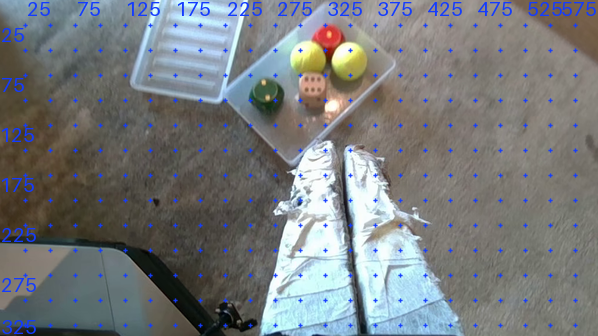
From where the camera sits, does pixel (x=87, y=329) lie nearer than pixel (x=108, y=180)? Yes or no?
yes
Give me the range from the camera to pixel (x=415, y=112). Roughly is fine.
0.72 metres
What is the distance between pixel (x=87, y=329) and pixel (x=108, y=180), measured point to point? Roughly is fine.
0.35 metres
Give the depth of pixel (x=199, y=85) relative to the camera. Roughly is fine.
0.74 metres
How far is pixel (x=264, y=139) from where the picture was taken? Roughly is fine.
0.71 metres
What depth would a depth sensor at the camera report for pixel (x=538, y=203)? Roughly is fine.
0.67 metres
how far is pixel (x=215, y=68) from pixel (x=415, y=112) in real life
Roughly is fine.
0.40 metres
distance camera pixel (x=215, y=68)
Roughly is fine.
0.74 metres
